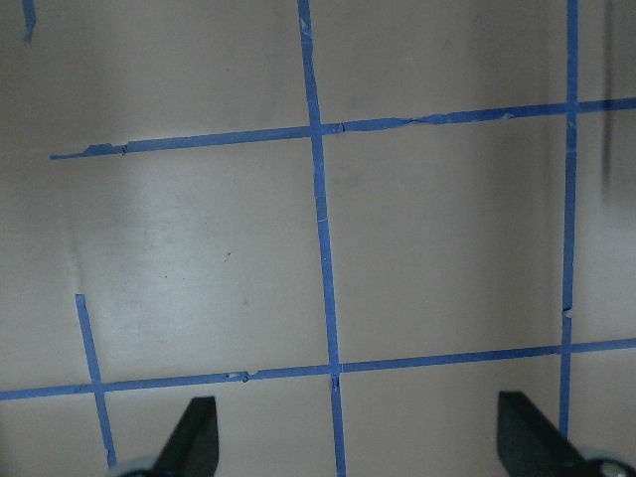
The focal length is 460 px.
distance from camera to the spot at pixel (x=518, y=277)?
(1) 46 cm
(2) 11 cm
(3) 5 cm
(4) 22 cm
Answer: 1
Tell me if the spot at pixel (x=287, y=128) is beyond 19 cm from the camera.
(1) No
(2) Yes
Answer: 2
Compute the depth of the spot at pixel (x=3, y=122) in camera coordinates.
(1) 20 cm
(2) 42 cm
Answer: 2
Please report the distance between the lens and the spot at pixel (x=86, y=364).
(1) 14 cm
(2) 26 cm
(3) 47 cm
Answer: 3
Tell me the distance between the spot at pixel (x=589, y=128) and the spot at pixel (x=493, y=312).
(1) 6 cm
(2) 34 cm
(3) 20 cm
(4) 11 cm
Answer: 3
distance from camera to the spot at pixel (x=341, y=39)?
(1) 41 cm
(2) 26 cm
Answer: 1
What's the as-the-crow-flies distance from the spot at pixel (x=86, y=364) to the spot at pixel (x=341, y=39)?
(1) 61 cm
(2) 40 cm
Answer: 2
